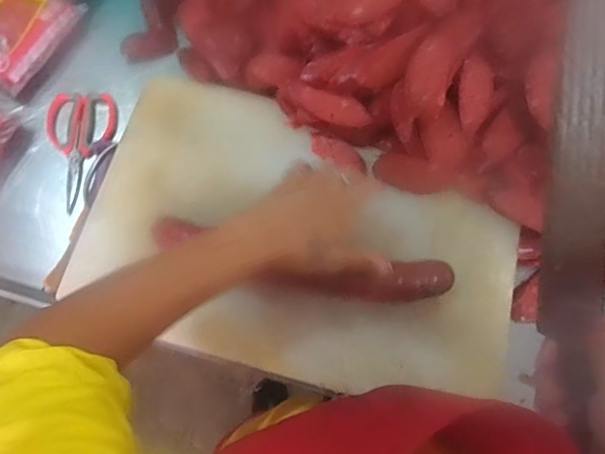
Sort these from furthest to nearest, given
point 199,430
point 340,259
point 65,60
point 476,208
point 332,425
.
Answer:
point 199,430 → point 65,60 → point 476,208 → point 340,259 → point 332,425

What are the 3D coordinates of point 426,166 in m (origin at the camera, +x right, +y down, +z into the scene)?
(0.125, -0.062, 0.518)

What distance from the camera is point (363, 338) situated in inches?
18.95

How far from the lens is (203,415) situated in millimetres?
1246

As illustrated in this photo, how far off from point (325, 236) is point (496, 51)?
0.25 meters

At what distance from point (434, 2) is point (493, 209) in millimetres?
215

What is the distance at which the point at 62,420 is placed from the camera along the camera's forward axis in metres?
0.23

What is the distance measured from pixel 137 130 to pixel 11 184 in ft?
0.53

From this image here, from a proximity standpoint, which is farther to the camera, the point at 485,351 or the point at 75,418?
the point at 485,351

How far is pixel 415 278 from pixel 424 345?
0.246 ft

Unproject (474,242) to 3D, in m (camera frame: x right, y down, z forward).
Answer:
(0.176, 0.017, 0.526)

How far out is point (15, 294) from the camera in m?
0.48

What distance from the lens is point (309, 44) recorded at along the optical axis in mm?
517

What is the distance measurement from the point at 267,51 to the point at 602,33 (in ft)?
1.09

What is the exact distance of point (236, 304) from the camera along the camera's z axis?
1.534ft

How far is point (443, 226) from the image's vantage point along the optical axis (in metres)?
0.53

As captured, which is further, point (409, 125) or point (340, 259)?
point (409, 125)

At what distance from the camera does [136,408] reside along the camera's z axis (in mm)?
1219

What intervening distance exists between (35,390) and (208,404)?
1.07 metres

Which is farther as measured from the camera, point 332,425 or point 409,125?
point 409,125

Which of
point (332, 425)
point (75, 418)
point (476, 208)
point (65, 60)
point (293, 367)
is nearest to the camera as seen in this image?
point (75, 418)

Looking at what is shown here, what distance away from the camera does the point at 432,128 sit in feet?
1.69

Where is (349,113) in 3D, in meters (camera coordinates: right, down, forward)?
(0.046, -0.119, 0.518)
